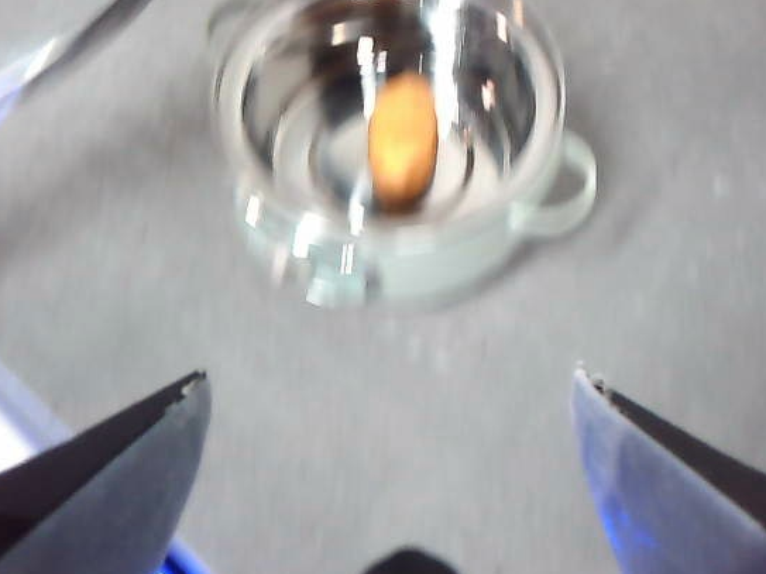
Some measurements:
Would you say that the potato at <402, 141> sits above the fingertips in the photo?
yes
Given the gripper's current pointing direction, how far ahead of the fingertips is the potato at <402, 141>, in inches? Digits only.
13.2
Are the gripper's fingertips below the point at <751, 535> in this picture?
no
